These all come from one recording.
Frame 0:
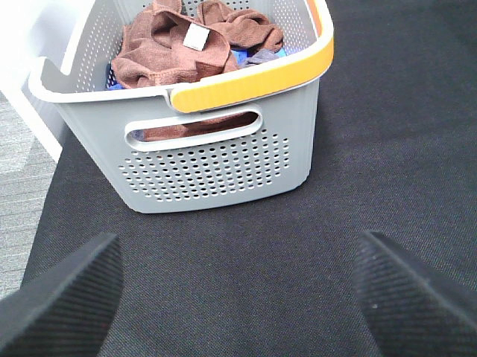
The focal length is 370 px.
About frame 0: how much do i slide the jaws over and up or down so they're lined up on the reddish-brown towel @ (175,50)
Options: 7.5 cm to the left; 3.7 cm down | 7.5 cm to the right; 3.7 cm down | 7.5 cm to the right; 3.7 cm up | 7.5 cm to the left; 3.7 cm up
7.5 cm to the left; 3.7 cm up
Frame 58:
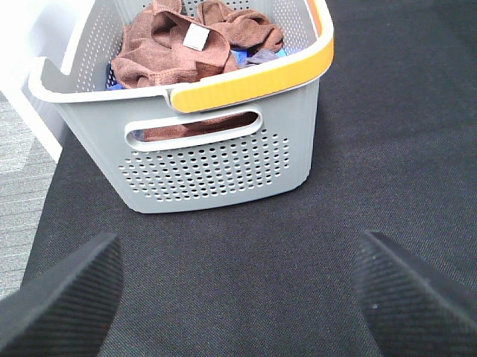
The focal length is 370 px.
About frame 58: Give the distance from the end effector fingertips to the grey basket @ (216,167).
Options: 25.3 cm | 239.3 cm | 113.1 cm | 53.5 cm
25.3 cm
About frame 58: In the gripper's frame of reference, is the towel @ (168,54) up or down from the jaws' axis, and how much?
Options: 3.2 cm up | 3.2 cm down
3.2 cm up
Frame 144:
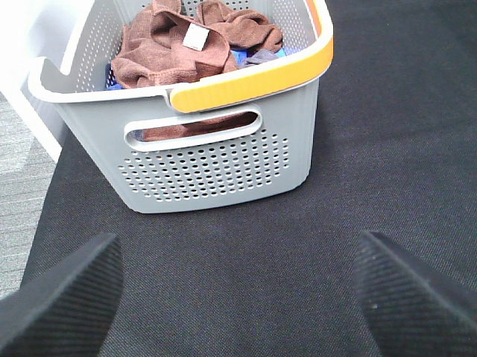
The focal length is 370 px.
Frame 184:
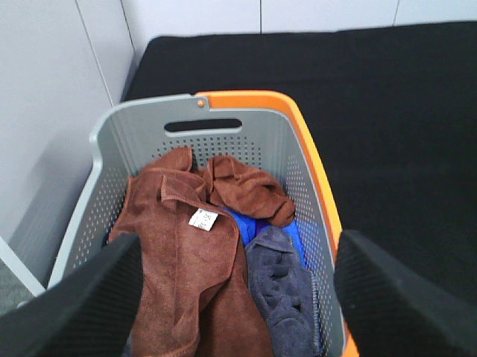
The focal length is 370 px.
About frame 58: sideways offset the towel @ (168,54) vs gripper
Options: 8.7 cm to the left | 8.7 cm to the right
8.7 cm to the left
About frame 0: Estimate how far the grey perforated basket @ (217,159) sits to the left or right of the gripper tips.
1.6 cm to the left
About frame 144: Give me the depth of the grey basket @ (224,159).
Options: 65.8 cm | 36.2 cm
36.2 cm
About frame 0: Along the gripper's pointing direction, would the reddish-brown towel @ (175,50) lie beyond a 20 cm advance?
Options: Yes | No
Yes
